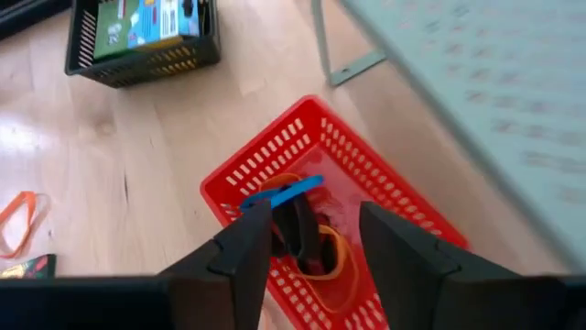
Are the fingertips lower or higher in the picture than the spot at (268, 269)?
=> higher
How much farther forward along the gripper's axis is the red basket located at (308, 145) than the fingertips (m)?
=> around 0.159 metres
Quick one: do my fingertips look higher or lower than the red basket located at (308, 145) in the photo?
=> lower
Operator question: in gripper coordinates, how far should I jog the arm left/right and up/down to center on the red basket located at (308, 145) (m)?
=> right 0.004 metres, then down 0.023 metres
